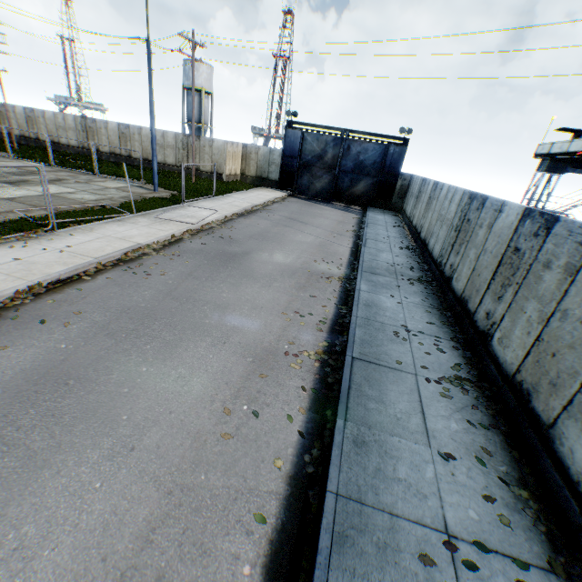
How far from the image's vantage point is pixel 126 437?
4137mm

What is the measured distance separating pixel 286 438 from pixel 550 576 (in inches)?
131

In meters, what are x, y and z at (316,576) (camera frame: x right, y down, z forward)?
(0.26, 2.89, 2.94)

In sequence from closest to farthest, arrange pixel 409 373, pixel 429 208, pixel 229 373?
pixel 229 373 → pixel 409 373 → pixel 429 208

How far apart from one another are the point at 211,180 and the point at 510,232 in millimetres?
23511

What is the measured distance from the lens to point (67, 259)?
840 cm

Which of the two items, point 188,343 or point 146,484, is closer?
point 146,484

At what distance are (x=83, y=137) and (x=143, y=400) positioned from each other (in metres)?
34.9

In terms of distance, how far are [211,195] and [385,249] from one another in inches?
477

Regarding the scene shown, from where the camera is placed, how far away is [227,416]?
4.70 metres

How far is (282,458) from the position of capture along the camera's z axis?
4207mm

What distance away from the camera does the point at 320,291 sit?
9.52 metres

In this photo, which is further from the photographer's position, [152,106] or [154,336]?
[152,106]

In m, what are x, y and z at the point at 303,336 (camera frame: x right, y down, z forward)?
(0.30, 1.11, 7.04)

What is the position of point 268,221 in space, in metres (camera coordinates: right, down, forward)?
(-1.31, -4.11, 17.17)

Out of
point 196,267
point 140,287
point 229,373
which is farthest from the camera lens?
point 196,267

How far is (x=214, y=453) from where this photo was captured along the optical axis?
4125mm

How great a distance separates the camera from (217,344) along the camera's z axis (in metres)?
6.31

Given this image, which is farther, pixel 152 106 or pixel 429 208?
pixel 152 106

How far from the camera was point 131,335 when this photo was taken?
6.15m

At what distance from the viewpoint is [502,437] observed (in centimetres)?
491

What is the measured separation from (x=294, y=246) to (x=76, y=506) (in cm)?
1137

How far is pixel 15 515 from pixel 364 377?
519 cm
